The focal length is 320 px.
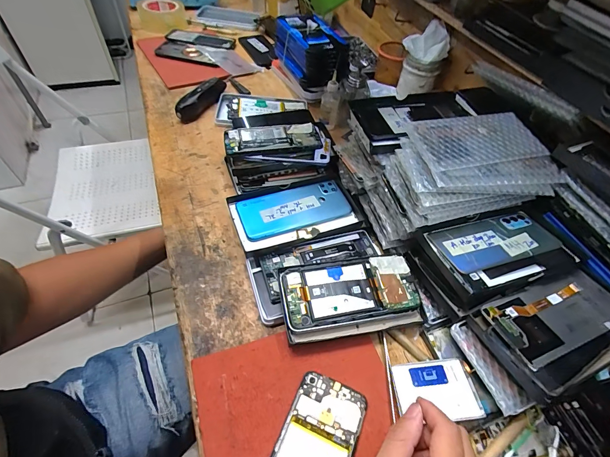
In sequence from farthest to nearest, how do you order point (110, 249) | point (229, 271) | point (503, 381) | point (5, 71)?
1. point (5, 71)
2. point (110, 249)
3. point (229, 271)
4. point (503, 381)

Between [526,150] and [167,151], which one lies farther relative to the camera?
[167,151]

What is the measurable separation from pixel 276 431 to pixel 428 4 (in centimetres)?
67.2

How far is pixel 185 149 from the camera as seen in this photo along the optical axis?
0.558 m

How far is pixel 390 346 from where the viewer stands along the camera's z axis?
383mm

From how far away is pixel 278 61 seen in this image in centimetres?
74.3

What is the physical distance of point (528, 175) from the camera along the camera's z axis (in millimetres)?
370

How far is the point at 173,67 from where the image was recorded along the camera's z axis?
0.723m

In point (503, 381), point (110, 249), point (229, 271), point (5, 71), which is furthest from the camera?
point (5, 71)

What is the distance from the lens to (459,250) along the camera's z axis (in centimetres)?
37.5

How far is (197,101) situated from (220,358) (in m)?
0.468

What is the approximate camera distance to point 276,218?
0.457m

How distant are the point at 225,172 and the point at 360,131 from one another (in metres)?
0.241

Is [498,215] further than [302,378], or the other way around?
[498,215]

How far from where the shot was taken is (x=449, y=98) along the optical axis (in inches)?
18.67

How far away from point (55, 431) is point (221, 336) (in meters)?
0.172

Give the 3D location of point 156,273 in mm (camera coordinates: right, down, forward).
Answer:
(-509, 154, 1104)

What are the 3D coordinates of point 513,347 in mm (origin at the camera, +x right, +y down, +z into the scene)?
(204, 117, 306)

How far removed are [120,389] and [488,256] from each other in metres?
0.461

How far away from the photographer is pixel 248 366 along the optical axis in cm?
34.8

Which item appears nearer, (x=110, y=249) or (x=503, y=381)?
(x=503, y=381)

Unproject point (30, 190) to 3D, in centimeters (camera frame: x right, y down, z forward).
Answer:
(-109.6, -15.3, 130.1)

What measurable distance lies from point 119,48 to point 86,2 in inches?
11.30
